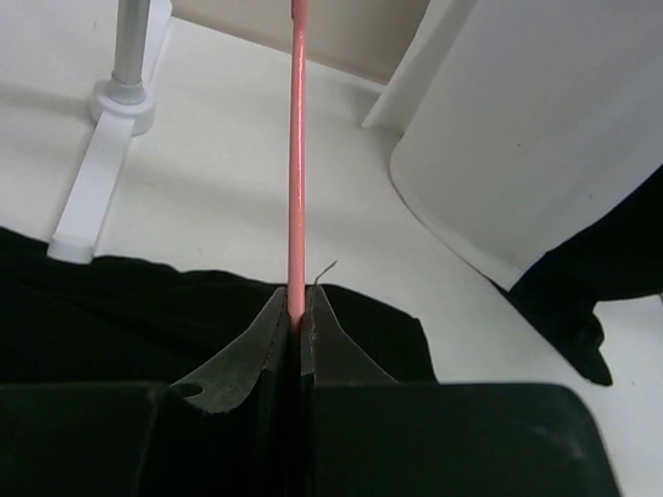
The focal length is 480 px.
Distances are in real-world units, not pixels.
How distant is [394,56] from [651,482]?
551 millimetres

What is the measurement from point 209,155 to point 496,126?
275mm

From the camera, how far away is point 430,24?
1.527ft

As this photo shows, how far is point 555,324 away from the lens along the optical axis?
0.509 metres

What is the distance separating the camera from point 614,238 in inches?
16.78

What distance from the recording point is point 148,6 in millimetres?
372

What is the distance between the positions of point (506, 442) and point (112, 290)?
0.346 m

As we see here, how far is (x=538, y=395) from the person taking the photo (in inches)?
1.34

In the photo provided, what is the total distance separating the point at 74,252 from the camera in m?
0.344

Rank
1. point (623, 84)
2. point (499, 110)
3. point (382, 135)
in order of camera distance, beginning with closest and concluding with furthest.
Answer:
point (623, 84) → point (499, 110) → point (382, 135)

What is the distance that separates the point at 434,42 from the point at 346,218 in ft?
0.643

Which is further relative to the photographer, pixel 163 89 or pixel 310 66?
pixel 310 66

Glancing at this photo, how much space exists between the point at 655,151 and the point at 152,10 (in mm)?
526

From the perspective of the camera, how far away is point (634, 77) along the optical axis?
348 millimetres

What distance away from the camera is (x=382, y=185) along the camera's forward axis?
21.41 inches

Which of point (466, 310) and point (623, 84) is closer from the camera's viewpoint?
point (623, 84)

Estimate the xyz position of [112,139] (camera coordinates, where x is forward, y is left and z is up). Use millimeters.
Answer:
(417, 194, 97)

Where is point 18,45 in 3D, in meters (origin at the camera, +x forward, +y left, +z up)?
(0.462, 0.312, 0.202)

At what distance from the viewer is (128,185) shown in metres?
0.417

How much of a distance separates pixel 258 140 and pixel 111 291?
0.794 feet

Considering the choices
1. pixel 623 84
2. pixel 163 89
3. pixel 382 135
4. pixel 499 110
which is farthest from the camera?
pixel 382 135

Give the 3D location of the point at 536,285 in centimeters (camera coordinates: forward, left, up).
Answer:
(51.3, -21.6, -3.9)

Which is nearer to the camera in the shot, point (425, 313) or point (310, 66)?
point (425, 313)
